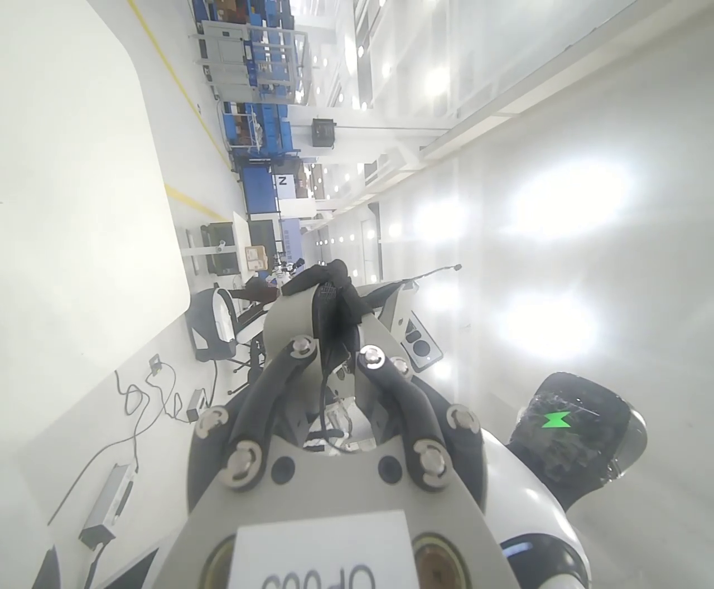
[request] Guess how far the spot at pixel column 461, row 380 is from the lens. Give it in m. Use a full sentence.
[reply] The spot at pixel column 461, row 380 sits 4.94 m from the camera.
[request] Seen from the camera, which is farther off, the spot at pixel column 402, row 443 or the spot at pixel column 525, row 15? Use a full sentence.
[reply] In terms of distance to the camera, between the spot at pixel column 402, row 443 and the spot at pixel column 525, row 15 the larger belongs to the spot at pixel column 525, row 15.
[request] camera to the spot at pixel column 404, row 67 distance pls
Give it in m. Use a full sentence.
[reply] In camera coordinates, the spot at pixel column 404, row 67 has a depth of 5.34 m.
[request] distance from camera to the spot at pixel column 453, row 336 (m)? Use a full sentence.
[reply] From the viewpoint of this photo, the spot at pixel column 453, row 336 is 5.09 m away.
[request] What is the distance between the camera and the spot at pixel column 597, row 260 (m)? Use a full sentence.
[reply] The camera sees the spot at pixel column 597, row 260 at a depth of 3.19 m.
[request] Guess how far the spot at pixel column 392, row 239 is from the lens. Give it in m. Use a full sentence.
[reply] Relative to the camera, the spot at pixel column 392, row 239 sits at a depth of 6.77 m.
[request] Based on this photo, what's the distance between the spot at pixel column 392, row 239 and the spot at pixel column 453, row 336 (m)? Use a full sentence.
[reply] The real-world distance between the spot at pixel column 392, row 239 and the spot at pixel column 453, row 336 is approximately 3.04 m.
